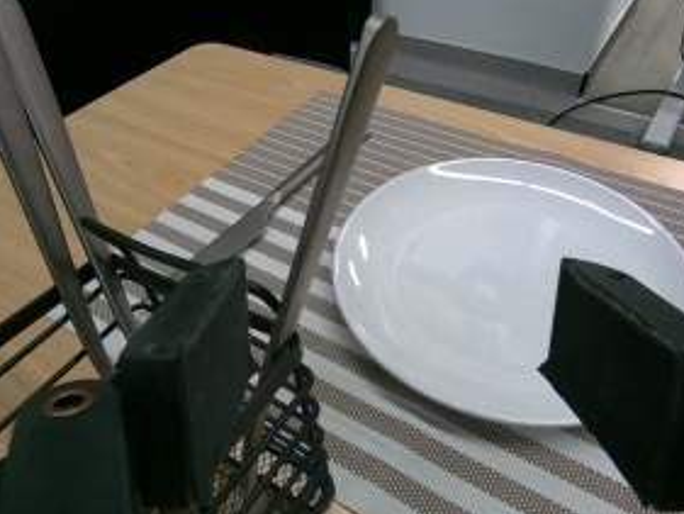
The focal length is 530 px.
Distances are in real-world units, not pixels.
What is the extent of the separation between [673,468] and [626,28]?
2.42m

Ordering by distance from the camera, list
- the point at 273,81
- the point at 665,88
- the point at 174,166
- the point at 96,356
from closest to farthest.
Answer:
the point at 96,356 → the point at 174,166 → the point at 273,81 → the point at 665,88

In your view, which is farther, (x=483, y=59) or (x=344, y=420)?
(x=483, y=59)

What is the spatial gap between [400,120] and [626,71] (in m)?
1.71

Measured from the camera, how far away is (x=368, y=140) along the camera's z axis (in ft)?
1.41

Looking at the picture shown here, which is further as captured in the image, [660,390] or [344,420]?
[344,420]

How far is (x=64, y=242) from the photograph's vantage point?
158 mm

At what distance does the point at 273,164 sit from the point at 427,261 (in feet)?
0.52

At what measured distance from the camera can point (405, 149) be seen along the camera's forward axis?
417 millimetres

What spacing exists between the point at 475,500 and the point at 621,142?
1.55 m

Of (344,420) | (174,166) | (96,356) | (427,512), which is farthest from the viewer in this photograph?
(174,166)

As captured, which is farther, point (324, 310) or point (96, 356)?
point (324, 310)

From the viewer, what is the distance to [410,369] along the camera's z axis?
0.844 ft

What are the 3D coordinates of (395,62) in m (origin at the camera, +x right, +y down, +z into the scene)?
(0.200, -0.721, 1.963)

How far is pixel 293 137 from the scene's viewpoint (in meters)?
0.44

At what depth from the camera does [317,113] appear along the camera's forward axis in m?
0.47

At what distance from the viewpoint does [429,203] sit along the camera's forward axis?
0.35 m

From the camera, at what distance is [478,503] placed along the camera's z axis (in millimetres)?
224

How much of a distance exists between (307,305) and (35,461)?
0.25 meters

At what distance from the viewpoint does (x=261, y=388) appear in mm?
127

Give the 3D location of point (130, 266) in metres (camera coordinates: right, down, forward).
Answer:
(-0.067, 0.003, 0.169)

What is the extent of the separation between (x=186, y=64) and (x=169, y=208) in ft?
0.78

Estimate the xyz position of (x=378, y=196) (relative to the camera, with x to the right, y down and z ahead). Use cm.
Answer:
(2.4, -4.0, 34.8)
